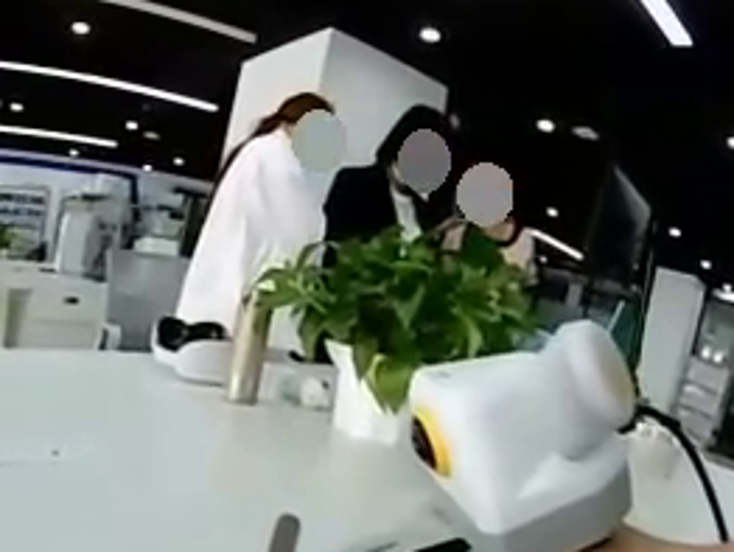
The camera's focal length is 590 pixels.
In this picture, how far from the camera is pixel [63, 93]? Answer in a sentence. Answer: The camera's distance to pixel [63, 93] comes out to 4.63 m.
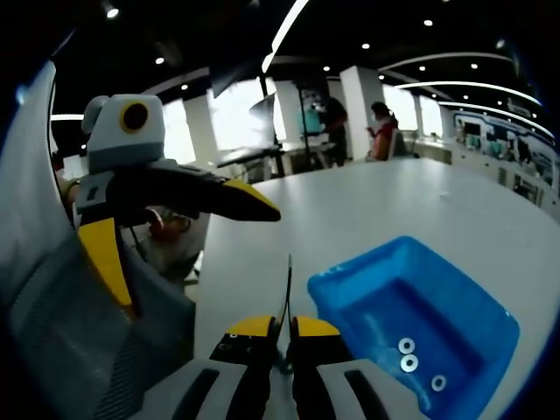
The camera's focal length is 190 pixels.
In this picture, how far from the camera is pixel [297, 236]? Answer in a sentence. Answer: The camera's distance to pixel [297, 236] comes out to 0.30 m.
